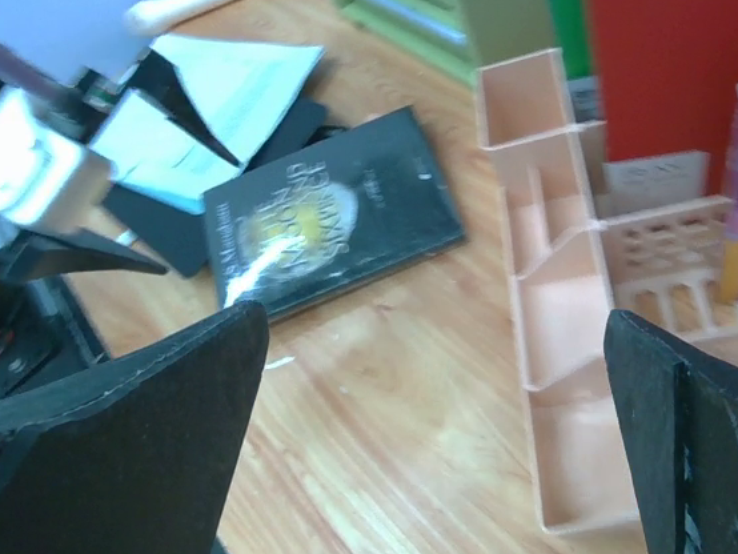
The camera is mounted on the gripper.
Query: how far forward along the gripper's axis is the book at (x=327, y=219) relative to the finger tips
[A] 25.5 cm
[B] 50.0 cm
[C] 193.0 cm
[D] 98.3 cm
Result: [A]
Query: What lateral correction lines the TCP up with the book at (x=327, y=219)?
[A] 10.7 cm to the left
[B] 10.7 cm to the right
Result: [A]
